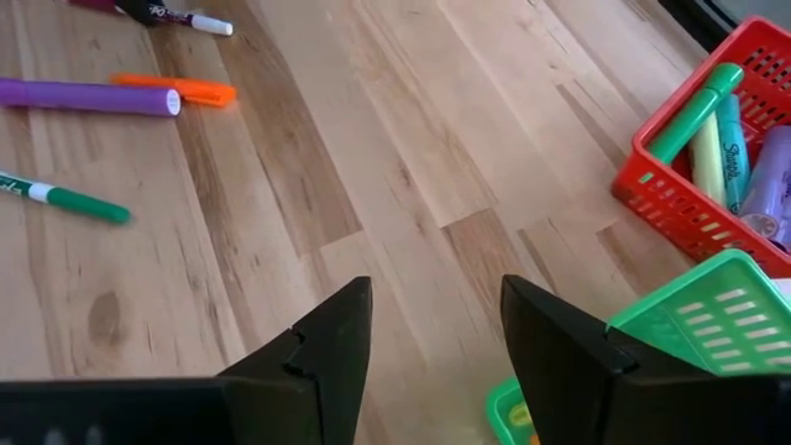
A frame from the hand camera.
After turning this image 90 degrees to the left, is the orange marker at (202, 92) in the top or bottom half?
bottom
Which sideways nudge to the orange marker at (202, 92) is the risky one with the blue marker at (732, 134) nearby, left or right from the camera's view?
right
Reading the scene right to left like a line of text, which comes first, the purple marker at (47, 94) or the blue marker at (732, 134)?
the blue marker
